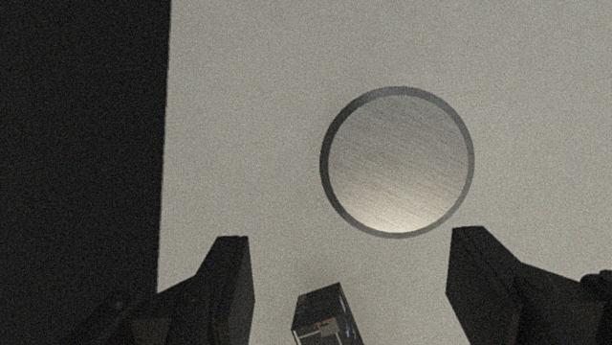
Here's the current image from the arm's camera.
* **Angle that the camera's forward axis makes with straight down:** 9°
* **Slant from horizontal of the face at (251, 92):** 0°
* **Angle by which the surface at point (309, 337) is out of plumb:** 90°
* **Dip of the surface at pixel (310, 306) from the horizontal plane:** 90°
